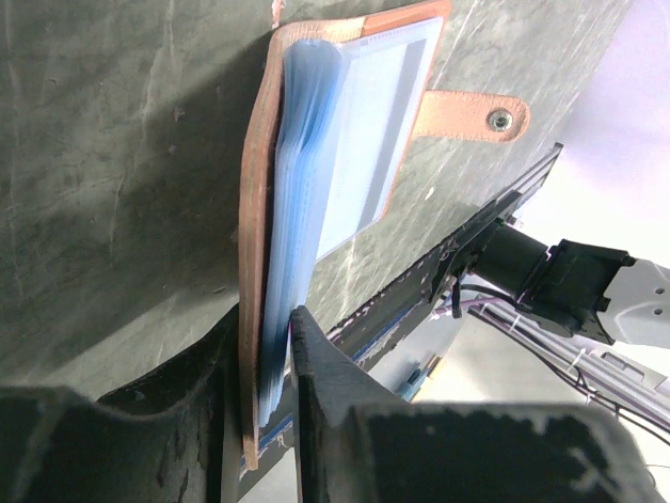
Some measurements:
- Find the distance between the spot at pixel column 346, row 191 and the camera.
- The camera is 7.5 inches from the spot at pixel column 346, row 191.
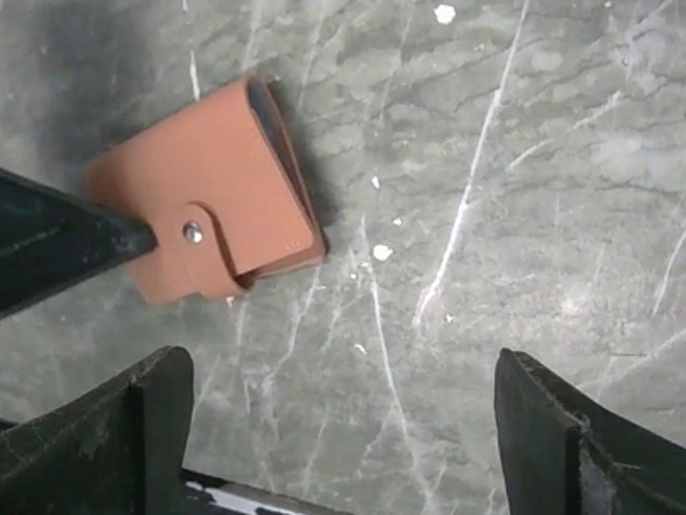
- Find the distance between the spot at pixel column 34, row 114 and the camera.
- The camera is 15.0 inches from the spot at pixel column 34, row 114.
